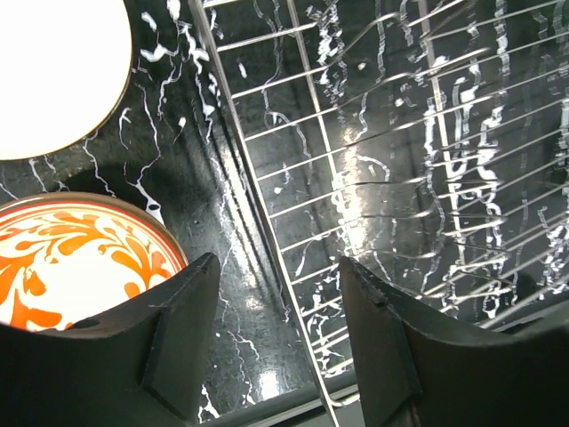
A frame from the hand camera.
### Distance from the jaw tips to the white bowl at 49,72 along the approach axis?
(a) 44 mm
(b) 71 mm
b

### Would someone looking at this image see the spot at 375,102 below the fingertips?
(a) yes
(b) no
b

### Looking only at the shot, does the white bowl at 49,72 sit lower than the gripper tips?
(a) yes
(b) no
b

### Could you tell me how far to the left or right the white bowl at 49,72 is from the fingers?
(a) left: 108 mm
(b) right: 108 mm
a

